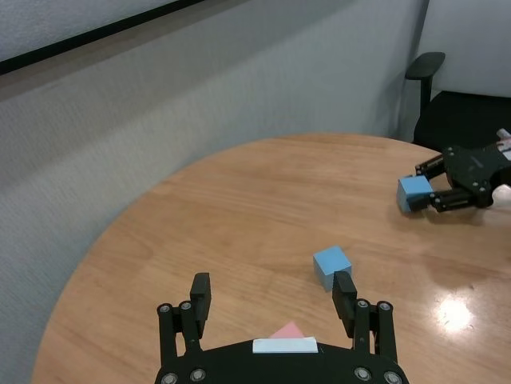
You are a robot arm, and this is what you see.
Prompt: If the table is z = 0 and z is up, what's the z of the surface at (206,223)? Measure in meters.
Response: 0.000 m.

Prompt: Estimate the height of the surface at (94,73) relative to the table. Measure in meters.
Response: 0.199 m.

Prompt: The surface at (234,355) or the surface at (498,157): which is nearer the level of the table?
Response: The surface at (498,157).

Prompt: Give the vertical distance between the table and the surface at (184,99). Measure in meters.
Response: 0.107 m.

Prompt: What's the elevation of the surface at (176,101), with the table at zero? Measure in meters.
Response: 0.111 m.

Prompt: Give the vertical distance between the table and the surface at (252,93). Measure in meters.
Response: 0.047 m.

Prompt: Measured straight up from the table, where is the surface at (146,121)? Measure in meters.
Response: 0.106 m.

